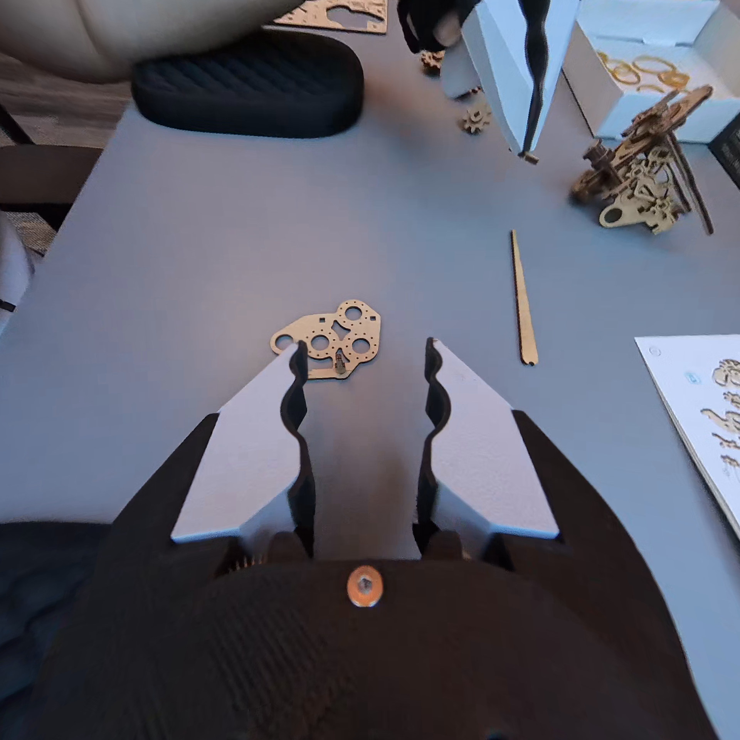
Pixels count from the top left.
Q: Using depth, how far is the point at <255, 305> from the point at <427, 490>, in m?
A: 0.156 m
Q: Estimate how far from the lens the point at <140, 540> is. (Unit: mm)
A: 60 mm
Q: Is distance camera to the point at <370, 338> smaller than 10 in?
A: yes
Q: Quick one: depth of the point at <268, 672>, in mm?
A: 41 mm
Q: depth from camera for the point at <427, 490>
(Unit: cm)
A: 7.3 cm
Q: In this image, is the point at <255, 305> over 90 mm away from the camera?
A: yes
